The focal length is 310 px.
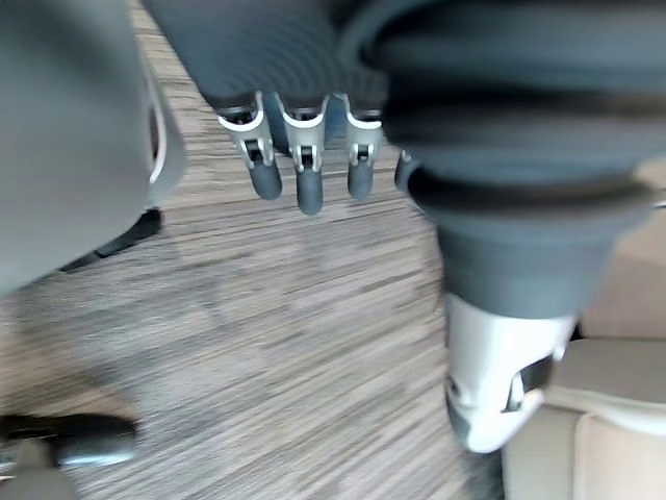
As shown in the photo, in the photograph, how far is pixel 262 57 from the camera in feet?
0.198

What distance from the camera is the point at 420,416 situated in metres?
0.792

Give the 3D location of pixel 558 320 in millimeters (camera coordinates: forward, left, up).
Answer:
(88, -60, -17)

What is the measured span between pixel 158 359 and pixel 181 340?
0.143 feet

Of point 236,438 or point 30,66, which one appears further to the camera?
point 236,438

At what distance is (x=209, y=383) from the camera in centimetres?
55.3

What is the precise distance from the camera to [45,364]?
44.5 centimetres

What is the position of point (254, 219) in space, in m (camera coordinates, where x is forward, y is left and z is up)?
(0.625, 0.176, 0.077)

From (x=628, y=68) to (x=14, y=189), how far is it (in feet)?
0.530

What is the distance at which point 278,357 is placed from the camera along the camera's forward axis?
62.1 cm

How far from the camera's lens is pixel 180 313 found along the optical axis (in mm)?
540

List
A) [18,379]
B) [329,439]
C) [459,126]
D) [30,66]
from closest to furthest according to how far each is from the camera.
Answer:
[459,126]
[30,66]
[18,379]
[329,439]

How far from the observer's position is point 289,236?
26.01 inches

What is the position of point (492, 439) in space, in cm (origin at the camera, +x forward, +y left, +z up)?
(13.2, -6.2, -7.5)

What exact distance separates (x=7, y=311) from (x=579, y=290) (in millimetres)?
633

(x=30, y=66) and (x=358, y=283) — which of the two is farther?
(x=358, y=283)

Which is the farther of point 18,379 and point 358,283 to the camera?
point 358,283

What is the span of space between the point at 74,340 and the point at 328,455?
0.504 metres

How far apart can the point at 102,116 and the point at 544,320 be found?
0.605ft

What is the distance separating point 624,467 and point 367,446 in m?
0.461

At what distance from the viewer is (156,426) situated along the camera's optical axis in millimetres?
509

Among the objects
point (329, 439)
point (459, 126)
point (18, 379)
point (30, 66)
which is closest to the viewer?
point (459, 126)

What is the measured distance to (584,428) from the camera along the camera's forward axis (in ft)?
1.852
